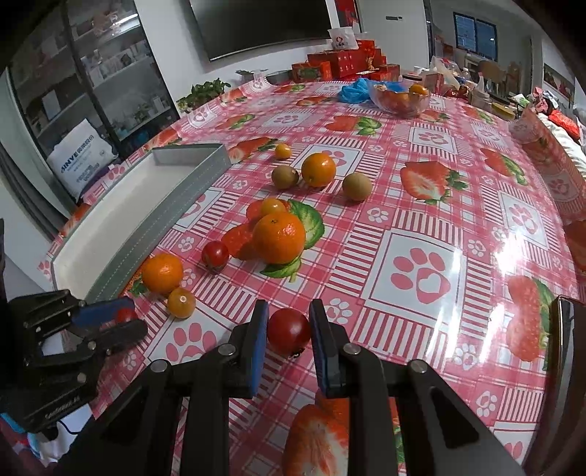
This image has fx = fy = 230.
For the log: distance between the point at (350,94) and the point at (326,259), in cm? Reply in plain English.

Straight line: 39.6 centimetres.

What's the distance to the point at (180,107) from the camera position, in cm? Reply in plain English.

The depth is 133.8 centimetres.

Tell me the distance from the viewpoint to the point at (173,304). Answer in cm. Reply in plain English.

14.9 centimetres.

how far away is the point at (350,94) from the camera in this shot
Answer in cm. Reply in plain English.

That's 36.8 centimetres.

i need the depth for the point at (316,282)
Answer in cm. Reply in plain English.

Estimated at 15.8 centimetres.

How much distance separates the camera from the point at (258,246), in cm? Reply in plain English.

It's roughly 16.2 centimetres from the lens.

